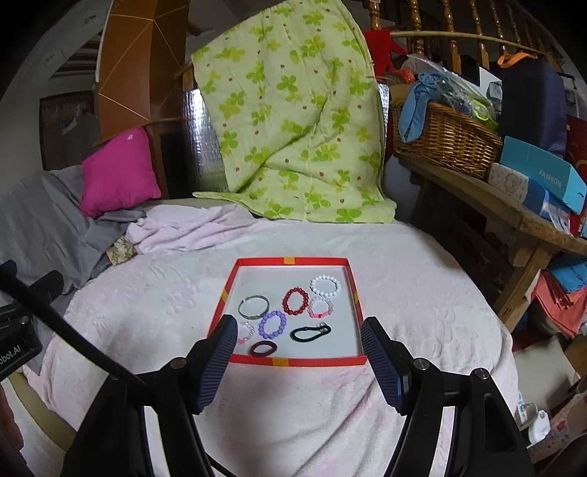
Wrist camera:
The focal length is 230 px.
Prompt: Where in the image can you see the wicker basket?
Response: (x=448, y=139)

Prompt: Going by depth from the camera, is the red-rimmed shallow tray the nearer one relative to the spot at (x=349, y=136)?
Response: yes

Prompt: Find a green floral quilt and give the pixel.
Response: (x=290, y=121)

